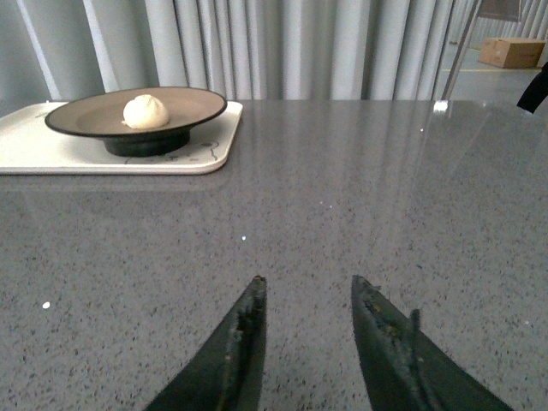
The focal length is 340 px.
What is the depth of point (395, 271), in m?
0.251
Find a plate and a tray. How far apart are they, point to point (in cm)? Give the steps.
Plate: at (96, 116), depth ≈ 46.6 cm
Tray: at (26, 145), depth ≈ 46.7 cm
Gap across the image ≈ 10.7 cm
Depth gap = 46.7 - 46.6 = 0.1 cm
Straight-line distance = √(gap across the image² + depth gap²) = √(10.7² + 0.1²) = 10.7 cm
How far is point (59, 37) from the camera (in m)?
0.640
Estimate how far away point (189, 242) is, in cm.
28.4
